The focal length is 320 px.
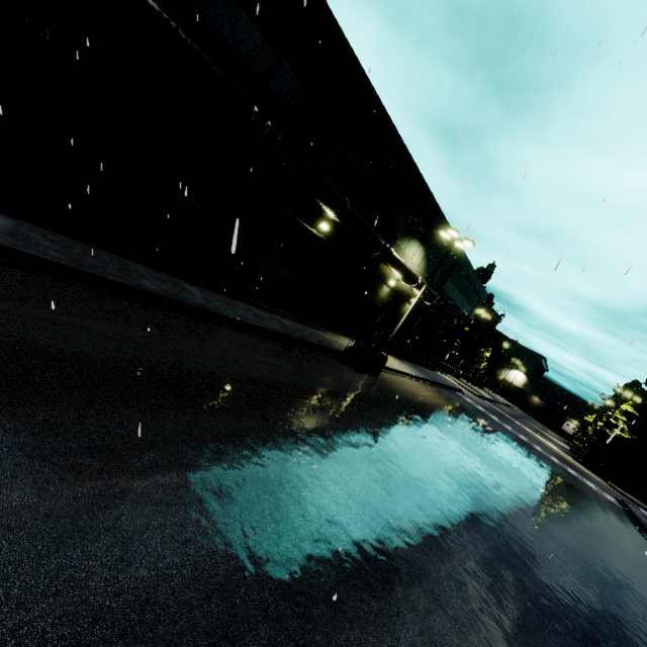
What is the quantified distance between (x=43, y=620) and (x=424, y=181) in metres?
22.1

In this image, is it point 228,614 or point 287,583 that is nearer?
point 228,614

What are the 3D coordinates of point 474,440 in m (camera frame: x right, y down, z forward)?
(7.72, 5.96, 16.52)

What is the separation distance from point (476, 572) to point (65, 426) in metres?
6.95

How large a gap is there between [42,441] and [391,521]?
17.5ft

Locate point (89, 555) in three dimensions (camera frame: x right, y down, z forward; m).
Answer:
(-2.00, 1.99, 2.77)

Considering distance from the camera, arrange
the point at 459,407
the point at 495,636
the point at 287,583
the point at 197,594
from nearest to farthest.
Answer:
the point at 197,594 → the point at 287,583 → the point at 495,636 → the point at 459,407

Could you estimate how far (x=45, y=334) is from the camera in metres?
5.10

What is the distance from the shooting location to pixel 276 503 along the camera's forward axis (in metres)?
4.57

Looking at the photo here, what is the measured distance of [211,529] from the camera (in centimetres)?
365

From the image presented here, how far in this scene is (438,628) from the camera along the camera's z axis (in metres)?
4.18

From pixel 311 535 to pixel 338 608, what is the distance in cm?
89

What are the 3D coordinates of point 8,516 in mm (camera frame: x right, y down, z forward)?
(-2631, 1609, 2703)

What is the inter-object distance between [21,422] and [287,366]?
718cm

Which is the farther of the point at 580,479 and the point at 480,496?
the point at 580,479

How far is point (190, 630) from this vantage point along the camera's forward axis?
270 cm

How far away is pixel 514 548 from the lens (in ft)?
25.0

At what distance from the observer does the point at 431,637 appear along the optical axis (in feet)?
13.1

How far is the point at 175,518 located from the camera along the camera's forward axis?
3.52 meters

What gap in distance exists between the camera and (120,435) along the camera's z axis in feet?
13.5

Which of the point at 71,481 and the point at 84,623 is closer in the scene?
the point at 84,623

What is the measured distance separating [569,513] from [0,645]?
18267mm

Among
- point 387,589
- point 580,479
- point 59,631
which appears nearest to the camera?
point 59,631
